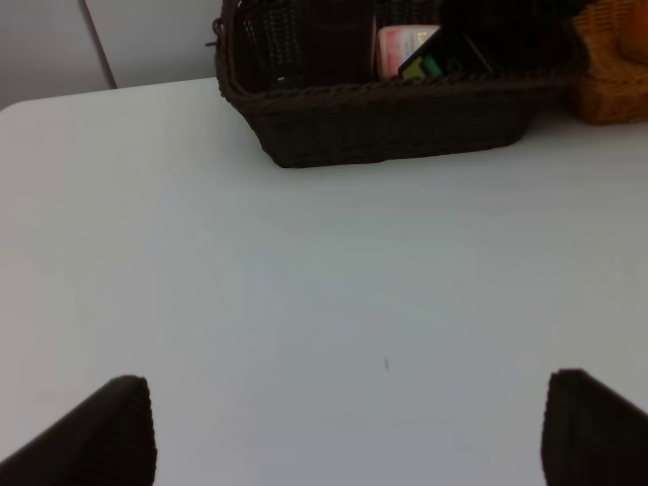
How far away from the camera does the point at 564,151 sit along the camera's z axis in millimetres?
472

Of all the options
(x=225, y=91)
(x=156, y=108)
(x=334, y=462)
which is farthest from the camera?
(x=156, y=108)

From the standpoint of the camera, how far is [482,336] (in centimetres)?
36.7

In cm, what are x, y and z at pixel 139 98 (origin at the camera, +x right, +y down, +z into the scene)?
(-15.9, -12.2, 53.6)

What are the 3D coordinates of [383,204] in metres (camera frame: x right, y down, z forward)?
(0.043, -0.025, 0.440)

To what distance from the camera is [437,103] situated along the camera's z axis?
41.5 centimetres

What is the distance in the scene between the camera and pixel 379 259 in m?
0.407

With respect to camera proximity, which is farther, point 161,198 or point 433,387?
point 161,198

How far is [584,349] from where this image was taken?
0.361 meters

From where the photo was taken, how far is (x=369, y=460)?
1.052 ft

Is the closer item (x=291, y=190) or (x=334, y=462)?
(x=334, y=462)

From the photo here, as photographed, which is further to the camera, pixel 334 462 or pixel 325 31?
pixel 325 31

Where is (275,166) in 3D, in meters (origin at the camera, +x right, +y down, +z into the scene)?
(-0.036, -0.056, 0.472)

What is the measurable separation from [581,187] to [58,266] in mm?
367

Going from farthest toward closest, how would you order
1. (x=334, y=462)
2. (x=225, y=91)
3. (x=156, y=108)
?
(x=156, y=108) > (x=225, y=91) > (x=334, y=462)

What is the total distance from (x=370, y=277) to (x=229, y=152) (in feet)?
0.535

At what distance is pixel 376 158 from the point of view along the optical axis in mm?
466

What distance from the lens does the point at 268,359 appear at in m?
0.360

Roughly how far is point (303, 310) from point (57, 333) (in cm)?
14.9

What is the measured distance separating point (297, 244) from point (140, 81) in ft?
0.889

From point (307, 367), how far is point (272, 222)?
0.385 ft

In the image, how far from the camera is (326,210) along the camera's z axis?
43.8cm

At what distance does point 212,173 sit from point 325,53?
12.6 centimetres
